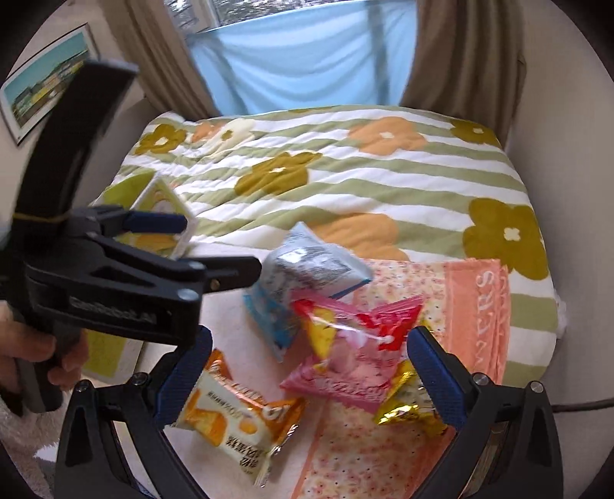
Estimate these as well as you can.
Between the point at column 363, row 188 and the point at column 355, row 81, the greater distance from the camera belongs to the point at column 355, row 81.
In this photo, of the point at column 448, row 371 and the point at column 225, row 177, the more distant one is the point at column 225, row 177.
Of the point at column 311, row 274 and the point at column 193, row 334, the one farther from the camera is the point at column 311, row 274.
From where the picture was taken, the point at column 393, row 233 is about 0.503 meters away.
As the crow flies, the point at column 355, row 81 to the point at column 311, row 274 is 1.296 meters.
The 3D distance between the point at column 193, row 334 and the point at column 393, row 233 comes to 0.504 meters.
